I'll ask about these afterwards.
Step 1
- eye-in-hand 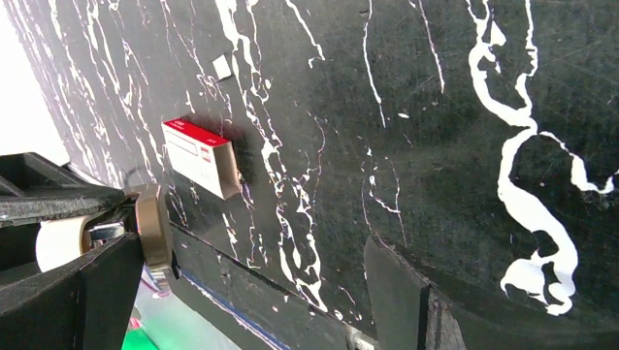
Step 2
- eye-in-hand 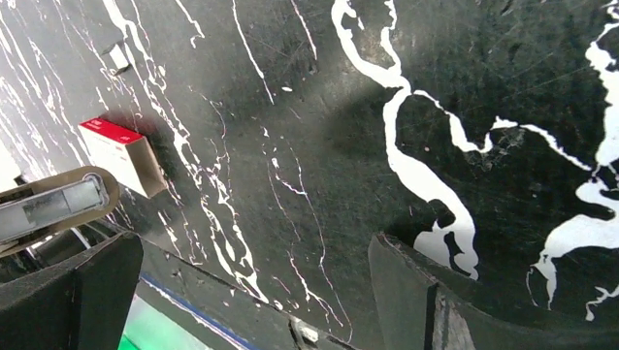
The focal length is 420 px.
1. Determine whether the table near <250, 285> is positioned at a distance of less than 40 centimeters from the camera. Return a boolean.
True
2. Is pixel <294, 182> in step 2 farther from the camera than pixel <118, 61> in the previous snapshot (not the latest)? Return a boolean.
False
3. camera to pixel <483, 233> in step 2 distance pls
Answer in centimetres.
12.4
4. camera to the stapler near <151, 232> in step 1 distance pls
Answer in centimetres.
14.1
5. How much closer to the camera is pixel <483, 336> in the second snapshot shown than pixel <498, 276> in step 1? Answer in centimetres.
8.9
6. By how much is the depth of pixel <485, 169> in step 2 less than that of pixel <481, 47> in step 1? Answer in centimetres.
2.0
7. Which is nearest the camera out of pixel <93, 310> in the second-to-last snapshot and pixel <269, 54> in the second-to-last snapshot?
pixel <93, 310> in the second-to-last snapshot
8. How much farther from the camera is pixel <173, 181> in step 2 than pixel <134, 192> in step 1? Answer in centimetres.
9.3
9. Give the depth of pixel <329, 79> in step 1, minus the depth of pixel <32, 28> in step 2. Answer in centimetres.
-9.4
